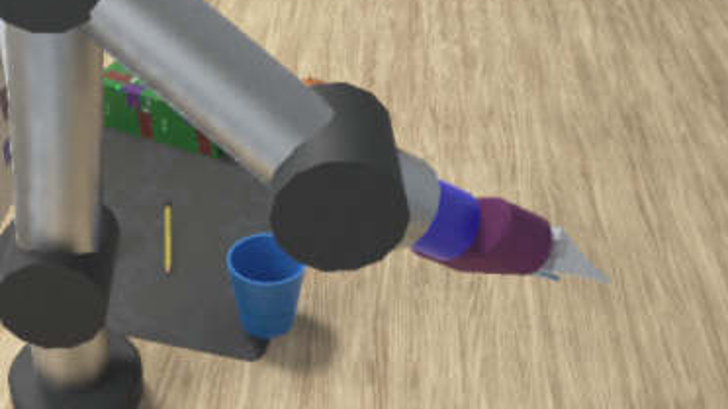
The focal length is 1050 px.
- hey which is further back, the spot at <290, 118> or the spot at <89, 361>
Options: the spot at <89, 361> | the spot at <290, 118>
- the spot at <89, 361>
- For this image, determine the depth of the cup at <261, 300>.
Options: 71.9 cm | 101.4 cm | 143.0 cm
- 101.4 cm
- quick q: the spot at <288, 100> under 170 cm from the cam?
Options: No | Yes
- Yes
